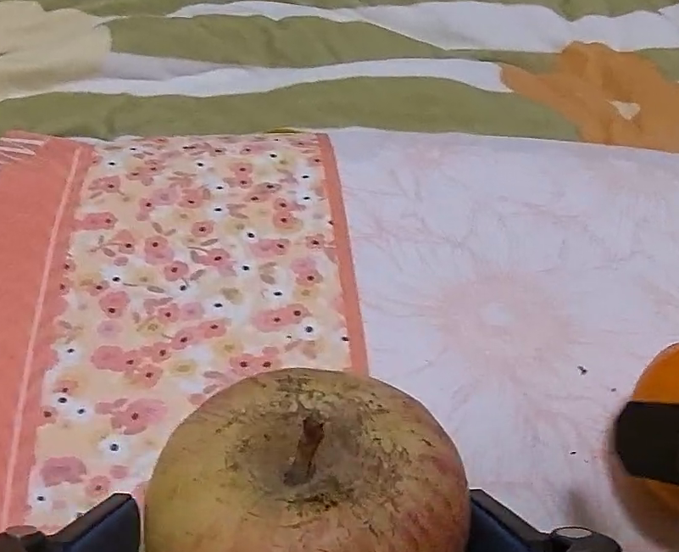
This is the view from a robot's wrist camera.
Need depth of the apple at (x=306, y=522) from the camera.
I'd estimate 105mm.
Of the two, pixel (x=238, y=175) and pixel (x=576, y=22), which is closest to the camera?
Pixel (x=238, y=175).
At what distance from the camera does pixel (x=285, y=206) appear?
Its depth is about 252mm.
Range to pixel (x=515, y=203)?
Depth: 262mm.
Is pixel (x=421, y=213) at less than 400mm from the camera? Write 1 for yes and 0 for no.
1
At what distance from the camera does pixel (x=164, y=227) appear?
Its depth is about 239mm.
